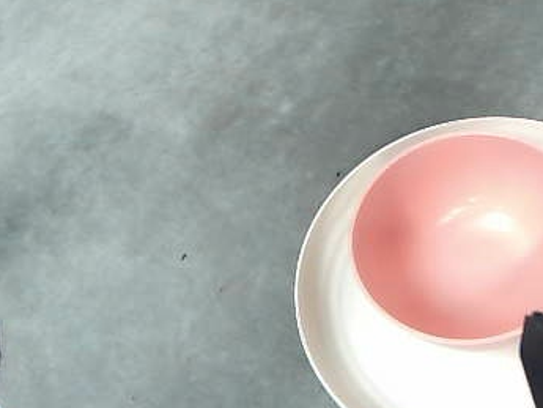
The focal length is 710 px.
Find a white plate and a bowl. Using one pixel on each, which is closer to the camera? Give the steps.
White plate: pixel (455, 405), depth: about 36.8 cm
Bowl: pixel (472, 230), depth: about 42.5 cm
Compare the depths: 36.8 < 42.5
Closer: white plate
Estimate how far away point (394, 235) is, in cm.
41.1
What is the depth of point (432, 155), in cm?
40.3
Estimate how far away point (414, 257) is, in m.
0.417
